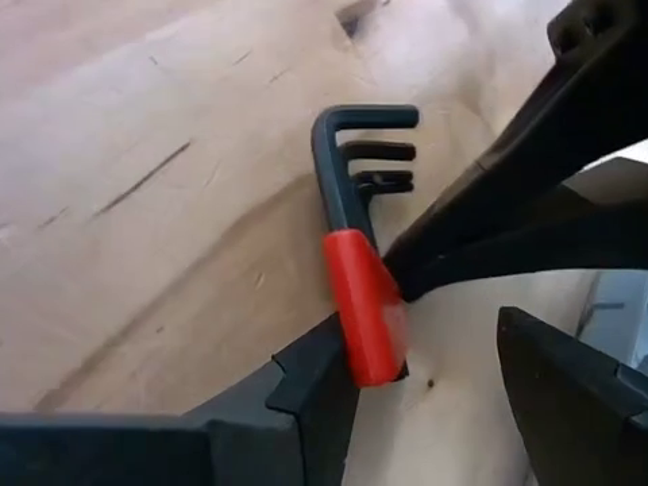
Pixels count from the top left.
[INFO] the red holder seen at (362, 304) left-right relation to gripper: Left
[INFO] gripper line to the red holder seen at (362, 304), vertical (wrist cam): Up: 1.5 cm
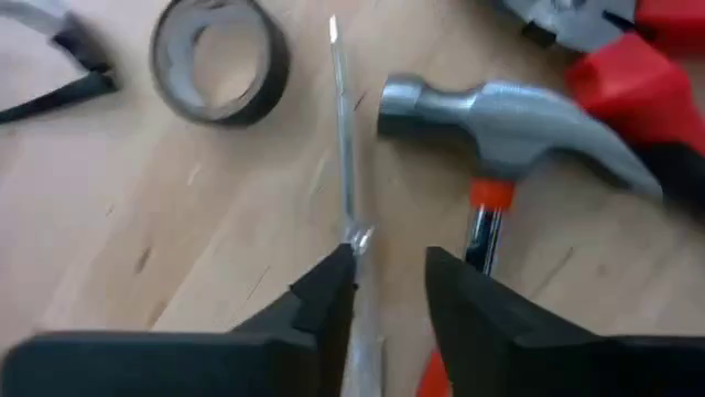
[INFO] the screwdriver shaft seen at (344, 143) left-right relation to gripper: Left
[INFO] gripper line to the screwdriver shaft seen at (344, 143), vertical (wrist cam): Up: 3.3 cm
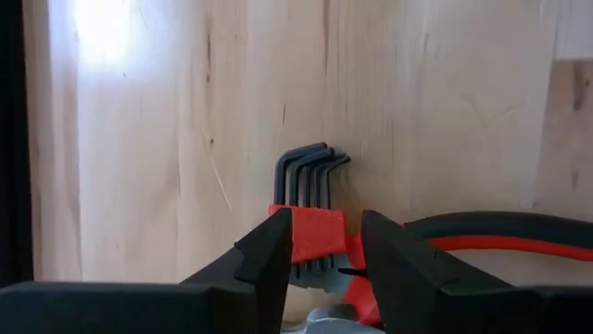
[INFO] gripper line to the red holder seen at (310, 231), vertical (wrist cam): Down: 1.4 cm
